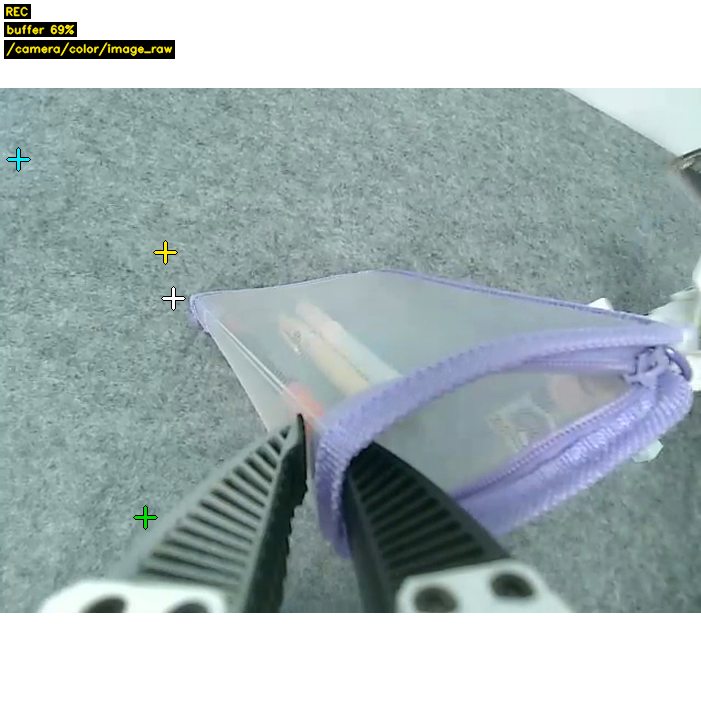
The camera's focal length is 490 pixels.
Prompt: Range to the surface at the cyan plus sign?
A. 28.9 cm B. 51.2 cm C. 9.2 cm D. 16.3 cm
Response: A

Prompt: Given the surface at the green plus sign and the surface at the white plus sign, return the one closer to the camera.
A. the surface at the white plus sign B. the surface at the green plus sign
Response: B

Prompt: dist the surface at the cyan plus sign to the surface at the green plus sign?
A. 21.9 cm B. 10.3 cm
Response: A

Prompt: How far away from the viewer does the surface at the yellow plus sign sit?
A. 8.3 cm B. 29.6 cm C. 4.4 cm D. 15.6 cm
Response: B

